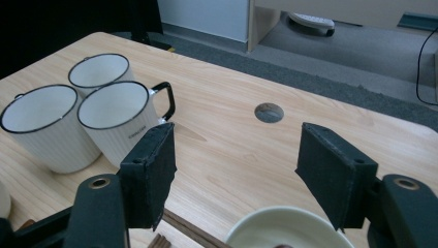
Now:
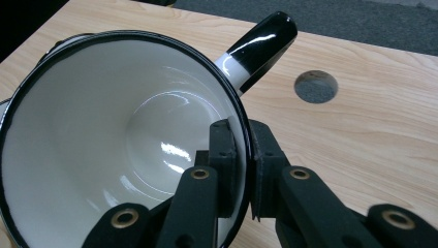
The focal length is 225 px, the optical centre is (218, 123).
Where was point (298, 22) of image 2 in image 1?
hidden
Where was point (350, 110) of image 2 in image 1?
[290, 128]
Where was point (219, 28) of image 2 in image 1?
[205, 69]
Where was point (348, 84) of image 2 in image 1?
[291, 113]
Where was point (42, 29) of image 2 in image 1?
[60, 52]
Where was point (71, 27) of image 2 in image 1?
[86, 54]
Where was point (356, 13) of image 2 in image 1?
[315, 85]
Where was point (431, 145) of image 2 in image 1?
hidden
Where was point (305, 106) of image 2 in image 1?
[260, 124]
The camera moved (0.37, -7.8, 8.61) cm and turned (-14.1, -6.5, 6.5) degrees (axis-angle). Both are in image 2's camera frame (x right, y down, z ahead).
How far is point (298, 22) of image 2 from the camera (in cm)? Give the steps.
In image 1: hidden, so can't triangulate
Depth by eye ~ 116.1 cm
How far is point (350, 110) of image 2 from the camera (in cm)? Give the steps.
In image 1: (290, 128)
Lens distortion: small
Without the rotation = (290, 128) rotated by (14.1, 6.5, -6.5) degrees = (319, 60)
Disparity in y = 60 - 110 = -50 px
Pixels from centre = 60 - 123 = -63 px
Depth = (focal length * move down - pixels from centre * move ahead) / disparity = (225 * (-7.8) - (-63) * 8.61) / (-50) = (-1755 - (-542.43)) / (-50) = -1212.57 / (-50) = 24.3 cm
